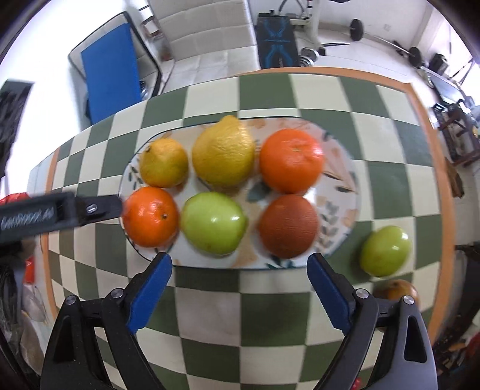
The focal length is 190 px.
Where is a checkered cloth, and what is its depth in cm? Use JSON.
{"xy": [232, 329], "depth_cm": 18.0}
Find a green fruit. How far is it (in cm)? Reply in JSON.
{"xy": [214, 222], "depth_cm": 14.9}
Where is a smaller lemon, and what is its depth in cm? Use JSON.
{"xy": [164, 161], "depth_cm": 16.2}
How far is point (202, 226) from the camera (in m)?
0.15
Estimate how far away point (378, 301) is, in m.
0.06
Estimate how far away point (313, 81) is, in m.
0.21
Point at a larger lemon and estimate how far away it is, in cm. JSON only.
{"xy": [224, 151], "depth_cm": 15.1}
